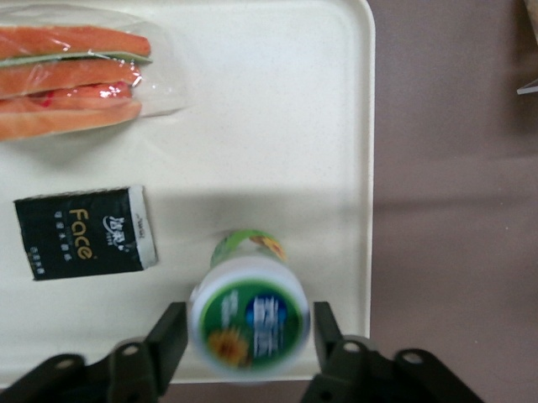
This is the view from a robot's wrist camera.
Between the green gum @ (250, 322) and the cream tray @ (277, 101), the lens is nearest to the green gum.
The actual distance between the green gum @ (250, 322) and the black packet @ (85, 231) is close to 13 centimeters.
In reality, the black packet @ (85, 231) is 5 centimeters wide.
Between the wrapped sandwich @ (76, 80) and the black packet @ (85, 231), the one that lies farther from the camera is the black packet.
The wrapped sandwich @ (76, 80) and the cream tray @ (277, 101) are 11 centimeters apart.
